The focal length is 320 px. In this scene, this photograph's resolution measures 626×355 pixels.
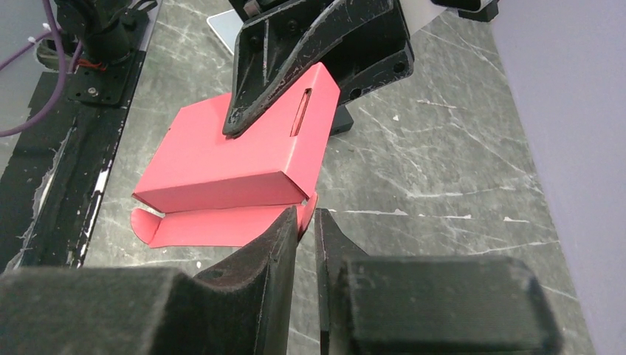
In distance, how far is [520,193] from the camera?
56.0 cm

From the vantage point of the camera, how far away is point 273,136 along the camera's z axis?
16.7 centimetres

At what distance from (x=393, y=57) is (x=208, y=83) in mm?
405

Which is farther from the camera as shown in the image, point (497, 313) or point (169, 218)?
point (169, 218)

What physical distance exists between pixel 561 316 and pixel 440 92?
423 mm

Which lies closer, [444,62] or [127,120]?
[127,120]

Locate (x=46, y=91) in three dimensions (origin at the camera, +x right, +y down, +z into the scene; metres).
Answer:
(-0.396, -0.123, 0.461)

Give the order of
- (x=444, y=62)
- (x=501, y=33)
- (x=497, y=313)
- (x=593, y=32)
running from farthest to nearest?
(x=501, y=33)
(x=444, y=62)
(x=593, y=32)
(x=497, y=313)

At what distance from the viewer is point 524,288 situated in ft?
0.107

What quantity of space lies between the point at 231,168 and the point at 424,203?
407mm

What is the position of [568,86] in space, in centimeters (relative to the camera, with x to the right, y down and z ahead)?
(43.5, -15.5, 55.1)

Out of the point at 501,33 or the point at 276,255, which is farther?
the point at 501,33

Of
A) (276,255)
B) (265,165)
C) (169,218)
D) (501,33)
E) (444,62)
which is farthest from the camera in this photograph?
(501,33)

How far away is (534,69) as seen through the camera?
0.625 m

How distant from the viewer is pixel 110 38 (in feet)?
1.489

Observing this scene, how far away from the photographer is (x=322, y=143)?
176 millimetres

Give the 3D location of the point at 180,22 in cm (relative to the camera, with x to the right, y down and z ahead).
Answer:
(-24.8, -27.5, 57.1)

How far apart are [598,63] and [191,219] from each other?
644 millimetres

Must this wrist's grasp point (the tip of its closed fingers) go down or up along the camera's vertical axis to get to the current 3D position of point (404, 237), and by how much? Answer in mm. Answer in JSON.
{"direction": "down", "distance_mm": 73}

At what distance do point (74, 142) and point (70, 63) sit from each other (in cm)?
13.0

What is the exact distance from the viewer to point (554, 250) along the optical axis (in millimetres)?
524

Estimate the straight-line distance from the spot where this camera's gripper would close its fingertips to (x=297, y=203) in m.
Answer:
0.016

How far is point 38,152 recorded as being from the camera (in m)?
0.423

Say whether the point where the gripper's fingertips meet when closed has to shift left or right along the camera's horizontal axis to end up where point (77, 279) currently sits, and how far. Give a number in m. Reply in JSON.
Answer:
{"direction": "left", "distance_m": 0.020}

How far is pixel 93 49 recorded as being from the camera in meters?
0.457

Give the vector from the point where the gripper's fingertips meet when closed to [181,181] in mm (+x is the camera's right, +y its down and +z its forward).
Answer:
(-75, -15, 39)

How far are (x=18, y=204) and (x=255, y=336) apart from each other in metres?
0.489
